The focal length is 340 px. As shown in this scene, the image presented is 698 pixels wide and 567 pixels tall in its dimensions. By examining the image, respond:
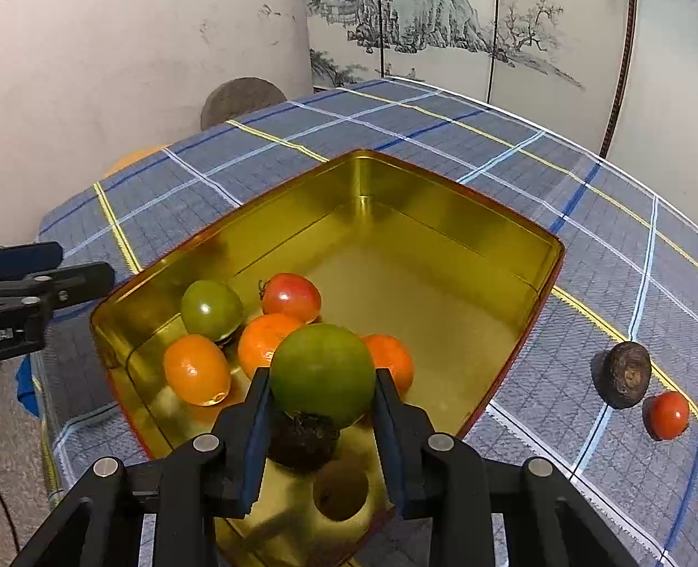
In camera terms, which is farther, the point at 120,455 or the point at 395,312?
the point at 395,312

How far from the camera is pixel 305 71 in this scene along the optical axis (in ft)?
5.13

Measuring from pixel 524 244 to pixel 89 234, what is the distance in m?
0.40

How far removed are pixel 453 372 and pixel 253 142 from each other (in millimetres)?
359

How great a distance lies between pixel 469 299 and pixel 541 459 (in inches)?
6.11

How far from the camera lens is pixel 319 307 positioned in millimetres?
196

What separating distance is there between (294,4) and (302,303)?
181.6 centimetres

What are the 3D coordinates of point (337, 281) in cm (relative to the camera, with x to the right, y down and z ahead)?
(-0.8, -0.2, 22.9)

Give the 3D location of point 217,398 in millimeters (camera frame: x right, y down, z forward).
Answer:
(-65, 57, 154)

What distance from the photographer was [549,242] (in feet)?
0.62

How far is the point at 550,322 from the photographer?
0.20 m

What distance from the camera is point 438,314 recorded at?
20.9 cm

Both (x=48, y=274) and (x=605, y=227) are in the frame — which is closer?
(x=48, y=274)

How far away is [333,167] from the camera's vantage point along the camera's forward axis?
24.8 cm

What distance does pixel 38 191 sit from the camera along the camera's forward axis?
3.261 ft

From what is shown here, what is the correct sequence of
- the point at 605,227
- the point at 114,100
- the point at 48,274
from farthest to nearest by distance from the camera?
the point at 114,100 → the point at 605,227 → the point at 48,274

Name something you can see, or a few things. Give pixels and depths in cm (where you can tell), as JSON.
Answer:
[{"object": "dark brown fruit", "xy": [303, 441]}, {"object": "gold tin", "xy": [441, 202], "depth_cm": 23.9}, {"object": "small red tomato", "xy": [668, 414]}, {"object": "green tomato", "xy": [323, 374], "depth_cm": 9.8}]

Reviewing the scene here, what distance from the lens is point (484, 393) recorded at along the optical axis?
0.560 feet
